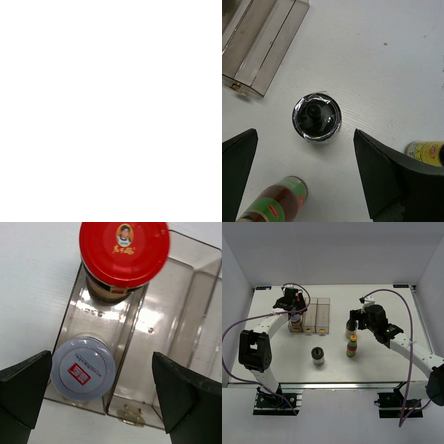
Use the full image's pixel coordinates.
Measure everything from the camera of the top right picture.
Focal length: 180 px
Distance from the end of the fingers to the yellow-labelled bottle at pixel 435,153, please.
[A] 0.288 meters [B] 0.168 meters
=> [B] 0.168 meters
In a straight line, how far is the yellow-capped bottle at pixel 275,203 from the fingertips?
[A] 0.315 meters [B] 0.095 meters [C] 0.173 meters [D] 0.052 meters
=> [B] 0.095 meters
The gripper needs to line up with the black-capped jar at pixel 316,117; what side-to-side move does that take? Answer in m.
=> right: 0.010 meters
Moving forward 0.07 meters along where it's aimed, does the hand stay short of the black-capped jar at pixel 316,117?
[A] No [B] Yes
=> [A] No
